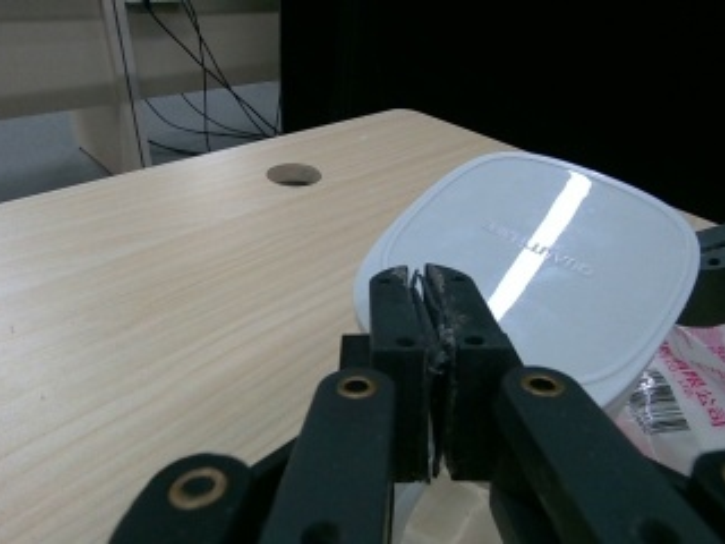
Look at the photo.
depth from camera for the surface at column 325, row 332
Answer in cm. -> 28.1 cm.
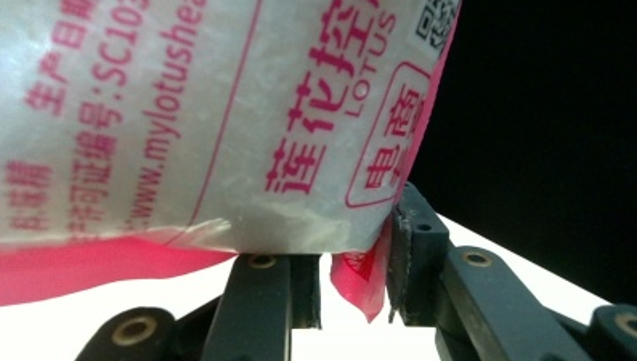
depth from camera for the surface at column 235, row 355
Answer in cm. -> 5.0 cm.
